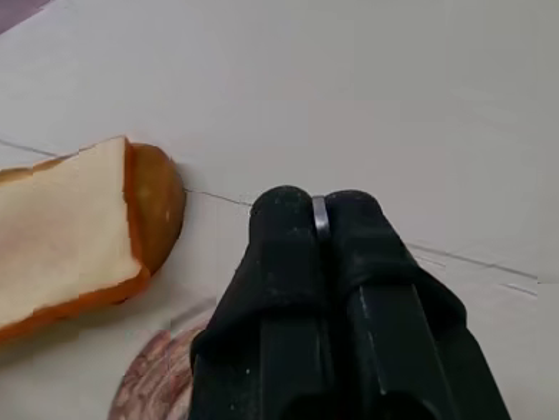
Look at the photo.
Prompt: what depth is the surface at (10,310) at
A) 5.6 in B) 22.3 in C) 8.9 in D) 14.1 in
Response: C)

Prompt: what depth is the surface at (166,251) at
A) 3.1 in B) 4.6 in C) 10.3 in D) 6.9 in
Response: C)

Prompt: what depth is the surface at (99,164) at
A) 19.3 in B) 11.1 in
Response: B)

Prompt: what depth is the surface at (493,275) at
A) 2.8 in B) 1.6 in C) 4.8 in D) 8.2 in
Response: D)

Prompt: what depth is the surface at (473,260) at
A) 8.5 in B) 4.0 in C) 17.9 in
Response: A)

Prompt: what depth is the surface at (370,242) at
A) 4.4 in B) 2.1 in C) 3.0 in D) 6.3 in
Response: C)

